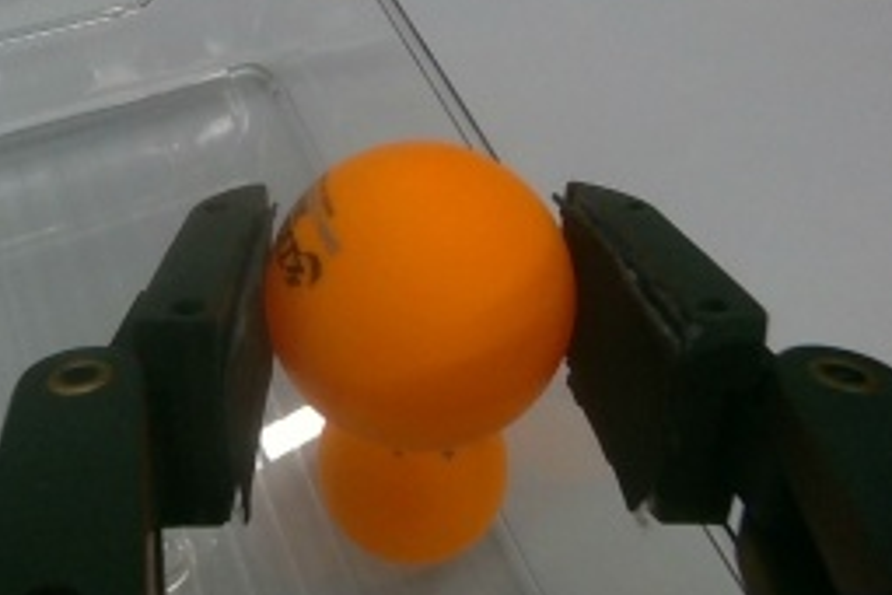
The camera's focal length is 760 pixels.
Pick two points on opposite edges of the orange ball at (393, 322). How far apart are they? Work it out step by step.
Actual span ≈ 3.2 cm
Edges: (315, 401), (525, 191)
Span in the image = √((525 − 315)² + (401 − 191)²) = 297 px
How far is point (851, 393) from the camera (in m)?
0.064
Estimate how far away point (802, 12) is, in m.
0.296
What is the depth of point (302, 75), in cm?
24.8
